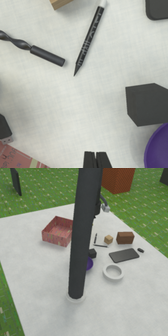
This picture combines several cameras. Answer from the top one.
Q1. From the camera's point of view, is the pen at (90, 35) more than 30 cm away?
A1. Nope

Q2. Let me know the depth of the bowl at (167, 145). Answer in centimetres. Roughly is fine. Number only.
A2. 25

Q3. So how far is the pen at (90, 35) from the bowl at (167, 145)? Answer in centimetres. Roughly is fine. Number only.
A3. 18

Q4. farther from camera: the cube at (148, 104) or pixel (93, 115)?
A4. pixel (93, 115)

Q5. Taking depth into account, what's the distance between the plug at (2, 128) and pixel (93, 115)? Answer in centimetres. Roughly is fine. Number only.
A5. 12

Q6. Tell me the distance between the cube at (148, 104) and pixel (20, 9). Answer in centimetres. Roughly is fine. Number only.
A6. 18

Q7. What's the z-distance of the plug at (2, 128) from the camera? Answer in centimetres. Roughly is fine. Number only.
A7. 22

